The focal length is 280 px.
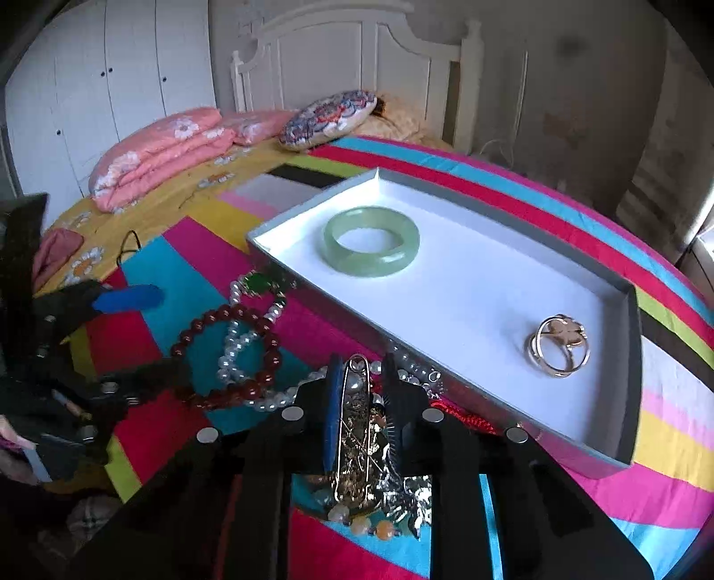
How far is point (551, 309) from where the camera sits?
0.569 ft

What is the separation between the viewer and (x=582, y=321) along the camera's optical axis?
0.163 meters

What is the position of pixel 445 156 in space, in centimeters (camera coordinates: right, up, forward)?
(14.4, 23.2, 40.4)

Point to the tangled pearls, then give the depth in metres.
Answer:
(232, 348), 0.154 metres

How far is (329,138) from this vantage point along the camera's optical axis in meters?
0.773

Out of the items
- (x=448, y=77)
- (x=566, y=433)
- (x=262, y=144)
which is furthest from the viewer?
(x=262, y=144)

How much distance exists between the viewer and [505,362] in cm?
14.7

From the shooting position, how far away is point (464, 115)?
0.822 m

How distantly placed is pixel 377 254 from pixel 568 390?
0.525 feet

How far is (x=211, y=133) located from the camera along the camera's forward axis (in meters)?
0.929

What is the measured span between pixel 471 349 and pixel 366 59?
1.260m

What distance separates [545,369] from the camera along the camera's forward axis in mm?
138

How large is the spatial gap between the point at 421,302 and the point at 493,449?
12.5 cm

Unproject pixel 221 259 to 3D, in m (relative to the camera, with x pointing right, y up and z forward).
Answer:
(-0.122, 0.031, 0.223)

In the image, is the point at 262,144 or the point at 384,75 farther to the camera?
the point at 262,144

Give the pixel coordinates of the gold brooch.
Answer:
(357,428)

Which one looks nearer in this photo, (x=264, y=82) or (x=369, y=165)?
(x=369, y=165)

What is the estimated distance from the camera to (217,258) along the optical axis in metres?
0.225

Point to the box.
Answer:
(634,366)

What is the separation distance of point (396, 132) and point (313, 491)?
3.341ft
